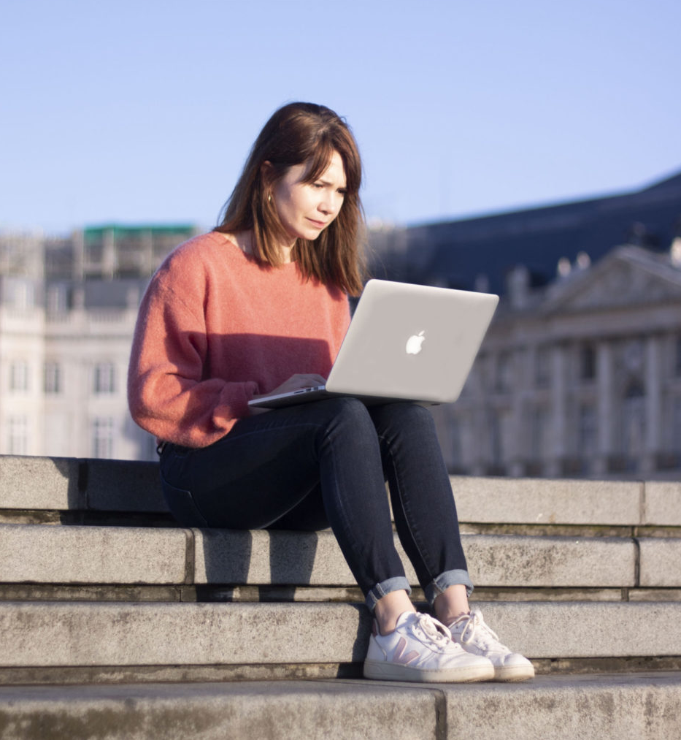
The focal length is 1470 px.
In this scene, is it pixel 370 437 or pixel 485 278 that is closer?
pixel 370 437

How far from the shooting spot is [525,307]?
4934 centimetres

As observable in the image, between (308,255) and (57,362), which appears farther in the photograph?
(57,362)

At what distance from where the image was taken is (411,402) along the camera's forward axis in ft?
11.7

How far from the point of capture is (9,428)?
55220 mm

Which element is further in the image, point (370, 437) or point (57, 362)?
point (57, 362)

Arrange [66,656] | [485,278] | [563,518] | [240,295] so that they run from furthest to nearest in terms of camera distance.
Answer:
[485,278] → [563,518] → [240,295] → [66,656]

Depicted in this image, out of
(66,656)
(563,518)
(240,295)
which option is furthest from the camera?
(563,518)

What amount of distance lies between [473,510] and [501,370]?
4686cm

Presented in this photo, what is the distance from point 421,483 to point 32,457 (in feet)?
3.86

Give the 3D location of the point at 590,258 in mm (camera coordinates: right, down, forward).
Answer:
(8207, -3672, 48341)

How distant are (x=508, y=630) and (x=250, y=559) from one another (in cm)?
66

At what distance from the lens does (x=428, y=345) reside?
3.51 meters

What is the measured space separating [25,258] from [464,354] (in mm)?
55005

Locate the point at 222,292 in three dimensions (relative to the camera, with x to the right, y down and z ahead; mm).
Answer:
(-303, -200, 3797)

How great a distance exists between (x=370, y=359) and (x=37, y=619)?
954 mm

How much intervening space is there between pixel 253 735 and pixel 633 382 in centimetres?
4533

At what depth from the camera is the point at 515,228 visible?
51.2m

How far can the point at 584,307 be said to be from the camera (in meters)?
47.8

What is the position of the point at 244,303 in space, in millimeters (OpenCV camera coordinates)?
(-251, -173, 3828)

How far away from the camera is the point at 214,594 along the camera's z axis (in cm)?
362

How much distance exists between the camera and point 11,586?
342 centimetres

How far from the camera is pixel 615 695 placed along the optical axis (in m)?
3.21
